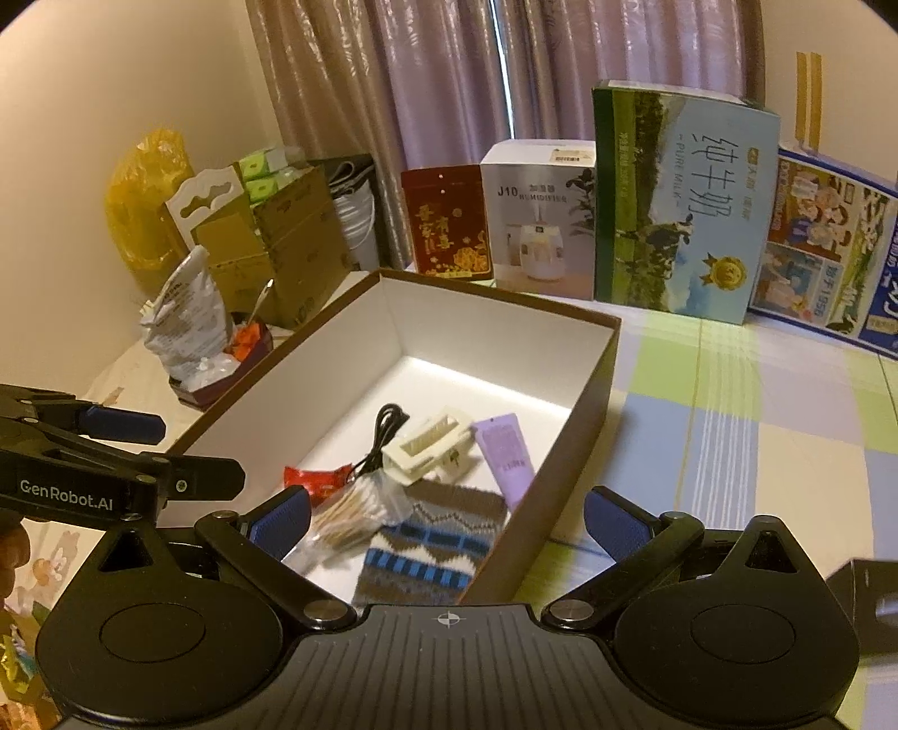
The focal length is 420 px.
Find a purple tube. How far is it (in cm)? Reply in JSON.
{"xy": [500, 439], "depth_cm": 35.6}
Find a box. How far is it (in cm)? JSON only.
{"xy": [537, 183], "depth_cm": 42.3}
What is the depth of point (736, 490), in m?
0.293
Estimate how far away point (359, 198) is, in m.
1.334
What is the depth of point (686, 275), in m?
0.421
